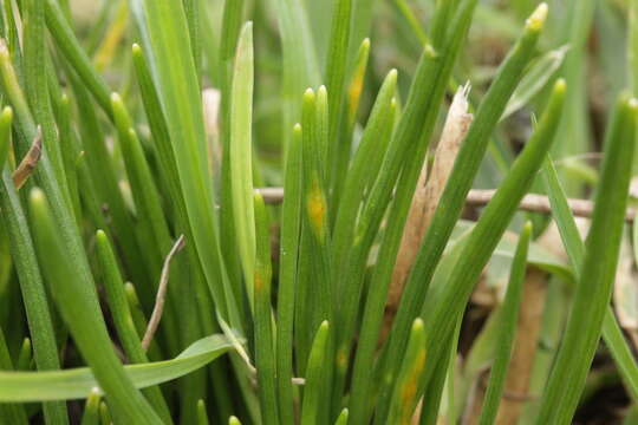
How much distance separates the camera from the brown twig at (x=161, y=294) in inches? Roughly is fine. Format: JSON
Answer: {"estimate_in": 8}
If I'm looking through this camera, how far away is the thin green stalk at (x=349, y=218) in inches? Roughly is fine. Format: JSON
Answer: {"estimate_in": 8}
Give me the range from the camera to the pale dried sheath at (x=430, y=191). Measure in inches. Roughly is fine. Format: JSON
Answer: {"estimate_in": 9}
